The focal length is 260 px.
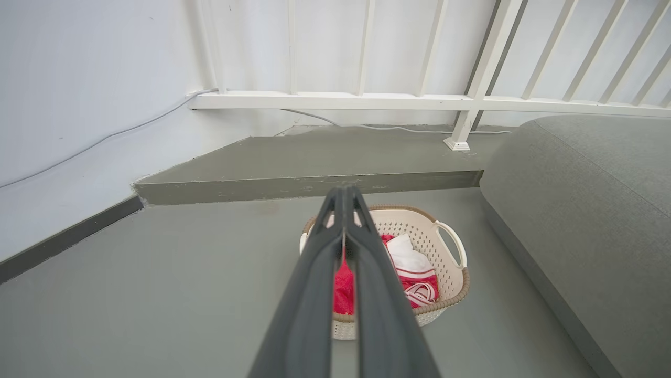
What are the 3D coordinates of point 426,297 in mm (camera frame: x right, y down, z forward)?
(184, 236, 514)

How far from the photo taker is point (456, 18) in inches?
36.01

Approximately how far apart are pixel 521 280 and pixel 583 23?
88.4 centimetres

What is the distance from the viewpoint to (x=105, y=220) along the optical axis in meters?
0.637

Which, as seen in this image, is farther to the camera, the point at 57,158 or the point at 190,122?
the point at 190,122

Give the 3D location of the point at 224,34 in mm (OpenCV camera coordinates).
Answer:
(-299, -394, 682)

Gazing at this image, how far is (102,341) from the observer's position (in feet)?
1.458

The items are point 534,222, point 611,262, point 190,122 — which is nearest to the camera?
point 611,262

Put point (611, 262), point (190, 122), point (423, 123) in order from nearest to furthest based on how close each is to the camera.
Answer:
1. point (611, 262)
2. point (190, 122)
3. point (423, 123)

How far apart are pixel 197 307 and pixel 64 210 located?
0.395m

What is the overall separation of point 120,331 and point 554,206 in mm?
863

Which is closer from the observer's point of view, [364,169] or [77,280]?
[77,280]

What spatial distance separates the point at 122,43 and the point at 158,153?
0.890 ft

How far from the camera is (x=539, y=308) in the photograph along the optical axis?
544 mm

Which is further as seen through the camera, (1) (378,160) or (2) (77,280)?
(1) (378,160)

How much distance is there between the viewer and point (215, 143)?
81.7 cm

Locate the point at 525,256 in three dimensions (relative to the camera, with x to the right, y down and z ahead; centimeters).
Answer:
(42.8, 17.2, 56.7)

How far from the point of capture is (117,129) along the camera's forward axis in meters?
0.576

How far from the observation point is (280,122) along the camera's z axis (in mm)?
1004

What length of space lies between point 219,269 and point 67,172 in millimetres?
391

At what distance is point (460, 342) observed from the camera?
0.485 meters

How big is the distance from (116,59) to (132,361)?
0.588 meters

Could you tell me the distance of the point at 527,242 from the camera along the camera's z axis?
54.3 cm
